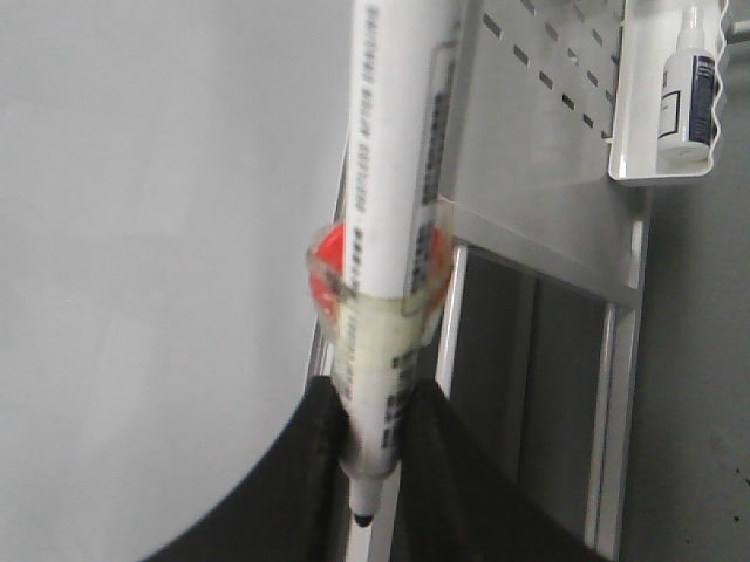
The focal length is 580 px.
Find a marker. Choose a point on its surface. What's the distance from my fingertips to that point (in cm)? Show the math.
Where the fingertips would meet: pixel (373, 421), depth ≈ 11.6 cm
Marker: pixel (404, 40), depth ≈ 7.9 cm
Ahead = object depth - fingertip depth = 7.9 - 11.6 = -3.7 cm
Right of the fingertips ≈ 0.4 cm
Down from the fingertips ≈ -6.3 cm
Straight-line distance = √(ahead² + right² + down²) = √((-3.7)² + 0.4² + (-6.3)²) = 7.3 cm
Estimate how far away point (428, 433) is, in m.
0.090
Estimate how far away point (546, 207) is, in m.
0.441
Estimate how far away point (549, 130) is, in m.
0.445
